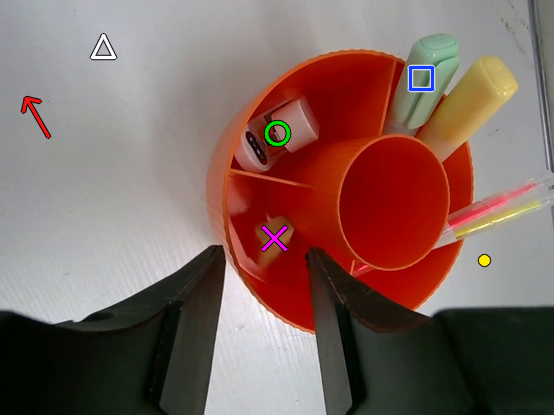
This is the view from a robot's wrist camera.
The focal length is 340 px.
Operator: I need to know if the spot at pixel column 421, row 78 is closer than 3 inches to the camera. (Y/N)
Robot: N
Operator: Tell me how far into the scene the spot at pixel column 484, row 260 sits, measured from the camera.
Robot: The camera is separated from the spot at pixel column 484, row 260 by 13.3 inches.
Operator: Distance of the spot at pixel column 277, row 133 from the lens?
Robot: The spot at pixel column 277, row 133 sits 6.6 inches from the camera.
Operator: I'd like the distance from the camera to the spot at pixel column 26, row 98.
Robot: The distance from the camera to the spot at pixel column 26, row 98 is 7.8 inches.
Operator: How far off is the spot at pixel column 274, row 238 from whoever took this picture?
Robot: The spot at pixel column 274, row 238 appears at a camera distance of 7.8 inches.
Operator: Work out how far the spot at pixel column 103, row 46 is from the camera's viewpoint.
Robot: The estimated depth of the spot at pixel column 103, row 46 from the camera is 8.2 inches.
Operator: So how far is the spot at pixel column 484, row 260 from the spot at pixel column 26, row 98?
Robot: The direct distance between the spot at pixel column 484, row 260 and the spot at pixel column 26, row 98 works out to 15.7 inches.
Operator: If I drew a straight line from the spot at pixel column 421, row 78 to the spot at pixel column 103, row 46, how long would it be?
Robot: The direct distance between the spot at pixel column 421, row 78 and the spot at pixel column 103, row 46 works out to 7.4 inches.
